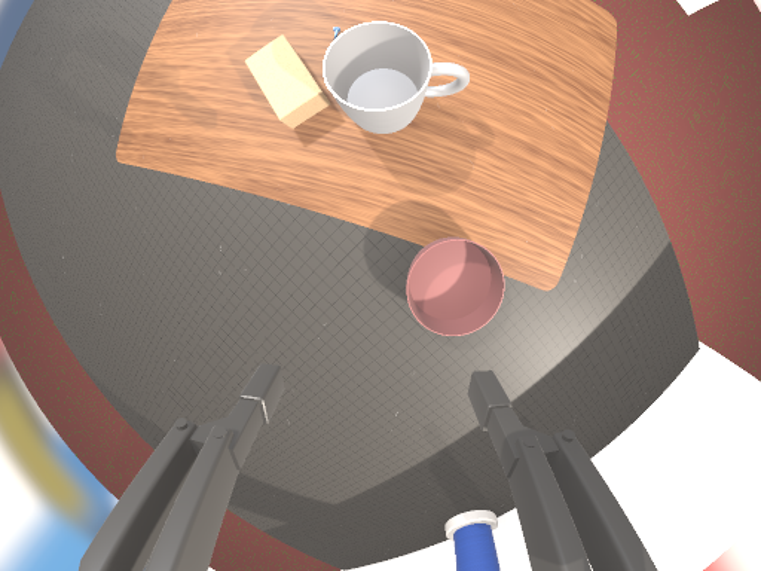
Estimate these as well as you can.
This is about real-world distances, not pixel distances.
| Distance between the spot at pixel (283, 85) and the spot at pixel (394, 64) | 0.097 m |
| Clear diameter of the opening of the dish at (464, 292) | 0.082 m |
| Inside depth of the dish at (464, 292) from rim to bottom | 0.031 m |
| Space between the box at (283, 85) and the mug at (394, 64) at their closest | 0.012 m |
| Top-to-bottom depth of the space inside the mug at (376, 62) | 0.074 m |
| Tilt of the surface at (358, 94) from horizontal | 1° |
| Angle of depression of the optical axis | 74° |
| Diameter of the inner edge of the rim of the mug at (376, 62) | 0.070 m |
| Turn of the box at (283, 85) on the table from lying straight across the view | 60° |
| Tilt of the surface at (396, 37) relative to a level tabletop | 89° |
